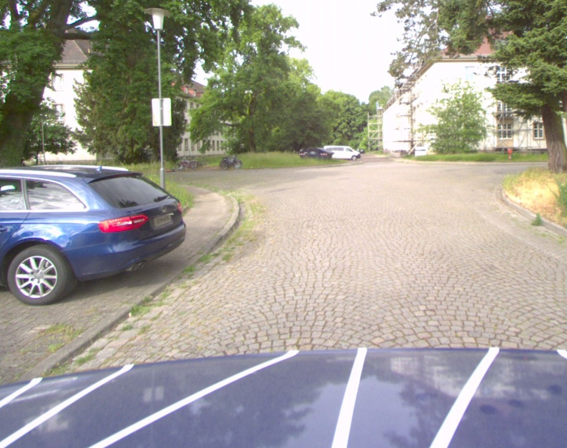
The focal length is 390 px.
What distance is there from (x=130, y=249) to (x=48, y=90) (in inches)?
620

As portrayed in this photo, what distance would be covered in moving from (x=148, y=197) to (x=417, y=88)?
185 feet

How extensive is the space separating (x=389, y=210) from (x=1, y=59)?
53.8ft

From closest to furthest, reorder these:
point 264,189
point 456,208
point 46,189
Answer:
1. point 46,189
2. point 456,208
3. point 264,189

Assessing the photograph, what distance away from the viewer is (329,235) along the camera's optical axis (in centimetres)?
777

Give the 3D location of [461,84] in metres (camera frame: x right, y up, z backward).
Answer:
(18.93, 14.59, -37.11)

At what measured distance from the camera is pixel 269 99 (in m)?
52.3

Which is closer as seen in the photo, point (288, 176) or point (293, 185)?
point (293, 185)

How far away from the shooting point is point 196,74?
28442mm

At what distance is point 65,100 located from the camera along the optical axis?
162 feet

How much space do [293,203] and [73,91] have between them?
4633 centimetres

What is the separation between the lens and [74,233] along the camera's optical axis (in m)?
4.79

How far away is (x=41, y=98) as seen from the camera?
21.2 metres

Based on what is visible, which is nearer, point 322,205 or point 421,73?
point 322,205

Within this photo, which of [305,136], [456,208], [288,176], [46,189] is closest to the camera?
[46,189]

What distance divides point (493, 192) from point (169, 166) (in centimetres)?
2934

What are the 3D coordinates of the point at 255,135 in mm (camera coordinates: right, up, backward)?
(-3494, 12138, -53989)

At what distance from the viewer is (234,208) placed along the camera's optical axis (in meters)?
11.7

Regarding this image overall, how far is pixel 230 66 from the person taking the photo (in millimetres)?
52795

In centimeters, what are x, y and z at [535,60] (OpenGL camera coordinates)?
(724, 460, -950)

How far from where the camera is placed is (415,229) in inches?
307

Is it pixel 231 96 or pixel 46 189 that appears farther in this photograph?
pixel 231 96

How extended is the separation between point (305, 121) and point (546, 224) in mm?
63458
